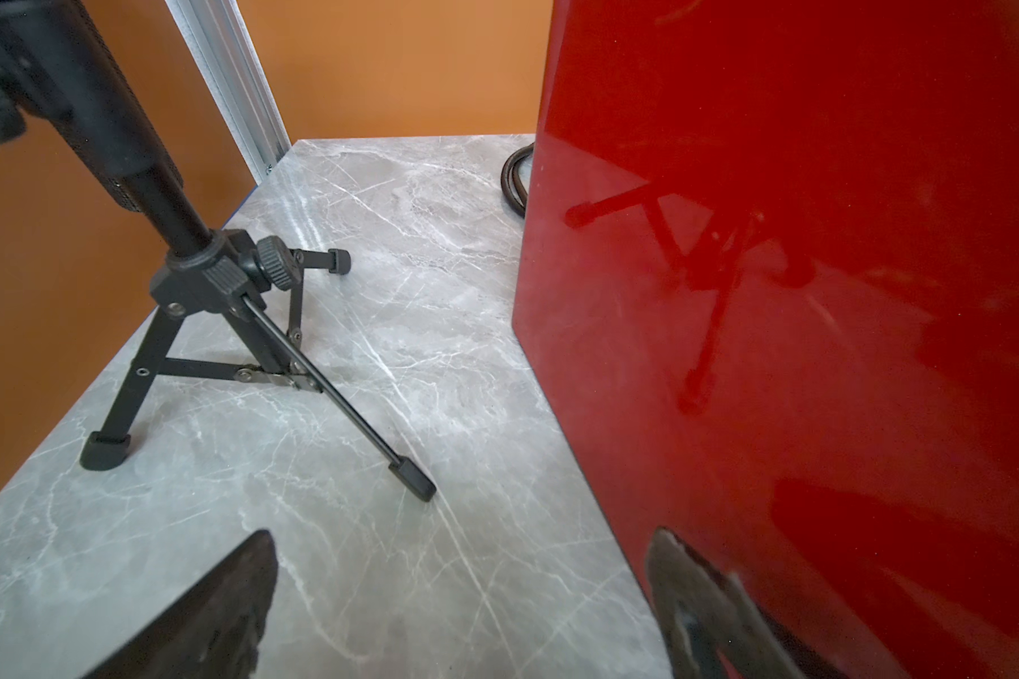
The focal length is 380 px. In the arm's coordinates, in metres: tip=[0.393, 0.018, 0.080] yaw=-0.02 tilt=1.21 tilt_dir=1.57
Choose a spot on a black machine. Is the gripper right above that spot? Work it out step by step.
Black machine: pixel (39, 64)
Going straight down, the gripper lands at: (475, 603)
Offset right in the image ≈ -0.098 m
Offset up in the image ≈ 0.082 m
Image right, in the arm's axes = (cos(yaw), sin(yaw)) = (cos(-0.02), sin(-0.02)) = (1.000, -0.020)
Image up, in the arm's axes = (-sin(yaw), cos(yaw)) = (0.020, 1.000)
Move = offset right · image right + offset up · image up = -0.098 · (1.000, -0.020) + 0.082 · (0.020, 1.000) = (-0.096, 0.084) m
Goal = tip + move = (0.393, 0.018) + (-0.096, 0.084) = (0.297, 0.102) m
Length of the move = √((-0.096)² + 0.084²) = 0.128 m
Lined up (within 0.02 m)? 0.128 ≥ 0.02, so no
